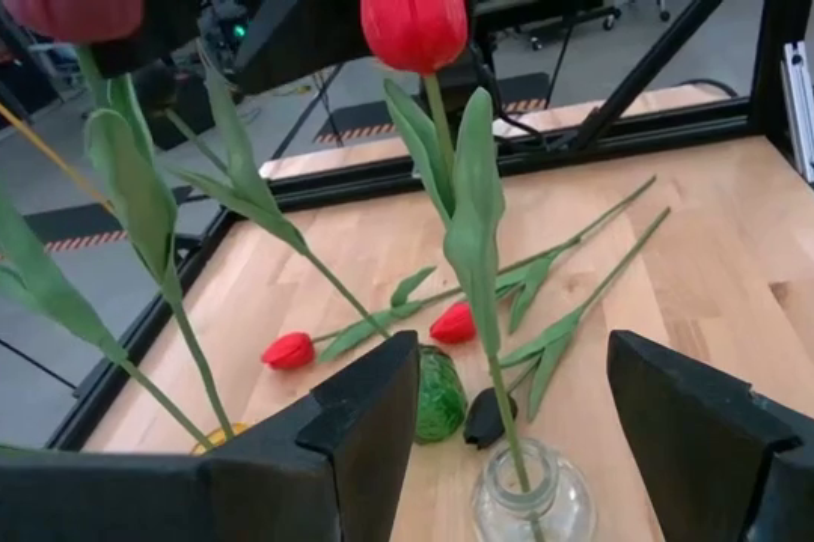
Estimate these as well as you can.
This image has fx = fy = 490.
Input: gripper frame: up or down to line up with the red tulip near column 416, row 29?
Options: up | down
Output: up
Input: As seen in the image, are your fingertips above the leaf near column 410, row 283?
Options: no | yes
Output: no
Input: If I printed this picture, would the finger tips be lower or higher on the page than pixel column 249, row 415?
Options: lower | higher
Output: higher
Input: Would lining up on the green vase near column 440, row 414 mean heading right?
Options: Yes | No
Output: No
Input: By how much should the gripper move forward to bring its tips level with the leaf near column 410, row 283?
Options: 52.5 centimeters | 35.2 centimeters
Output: 35.2 centimeters
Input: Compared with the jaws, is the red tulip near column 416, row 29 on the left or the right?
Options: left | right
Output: left
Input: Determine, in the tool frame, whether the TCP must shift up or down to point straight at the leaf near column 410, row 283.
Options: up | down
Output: down
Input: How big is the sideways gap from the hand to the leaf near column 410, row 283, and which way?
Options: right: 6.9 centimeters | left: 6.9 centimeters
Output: left: 6.9 centimeters
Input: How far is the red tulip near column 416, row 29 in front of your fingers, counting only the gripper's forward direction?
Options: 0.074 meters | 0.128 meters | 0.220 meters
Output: 0.074 meters
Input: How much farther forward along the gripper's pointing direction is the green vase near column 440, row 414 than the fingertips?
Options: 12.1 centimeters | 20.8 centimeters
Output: 20.8 centimeters
